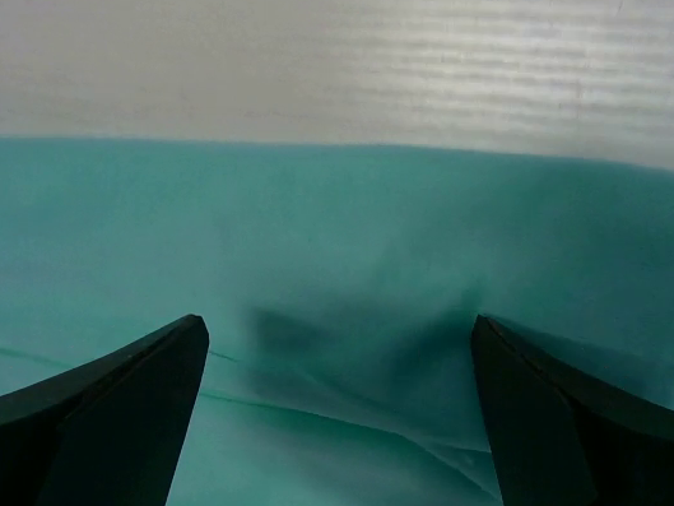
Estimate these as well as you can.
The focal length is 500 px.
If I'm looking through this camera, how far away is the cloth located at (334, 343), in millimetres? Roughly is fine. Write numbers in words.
One hundred seventy-one millimetres
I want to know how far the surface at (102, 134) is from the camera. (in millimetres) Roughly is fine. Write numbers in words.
One hundred ninety-five millimetres
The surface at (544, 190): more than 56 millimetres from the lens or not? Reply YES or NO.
YES
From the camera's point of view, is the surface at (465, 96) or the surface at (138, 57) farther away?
The surface at (138, 57)
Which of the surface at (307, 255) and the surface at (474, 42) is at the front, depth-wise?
The surface at (474, 42)
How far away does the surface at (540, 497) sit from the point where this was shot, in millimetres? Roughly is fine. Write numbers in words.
Ninety-four millimetres
